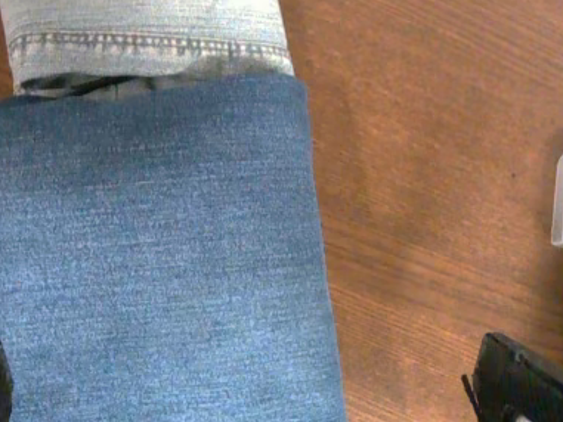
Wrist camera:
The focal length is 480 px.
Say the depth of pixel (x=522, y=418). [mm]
84

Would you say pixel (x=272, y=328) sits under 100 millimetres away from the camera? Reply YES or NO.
NO.

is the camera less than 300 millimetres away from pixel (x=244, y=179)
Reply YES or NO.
YES.

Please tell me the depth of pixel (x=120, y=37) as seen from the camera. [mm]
218

